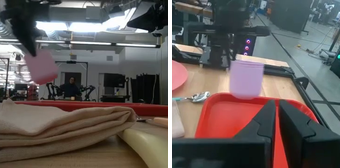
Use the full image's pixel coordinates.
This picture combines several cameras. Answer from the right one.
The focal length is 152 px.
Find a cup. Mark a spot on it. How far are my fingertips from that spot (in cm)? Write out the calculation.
Where the fingertips would meet: at (278, 109), depth ≈ 10.9 cm
Cup: at (246, 80), depth ≈ 36.3 cm
Forward = object depth - fingertip depth = 36.3 - 10.9 = 25.4 cm
Right of the fingertips ≈ -5.2 cm
Down from the fingertips ≈ -2.7 cm
Straight-line distance = √(forward² + right² + down²) = √(25.4² + (-5.2)² + (-2.7)²) = 26.1 cm
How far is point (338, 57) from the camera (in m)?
3.56
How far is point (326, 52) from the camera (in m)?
4.37
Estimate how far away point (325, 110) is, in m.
2.18
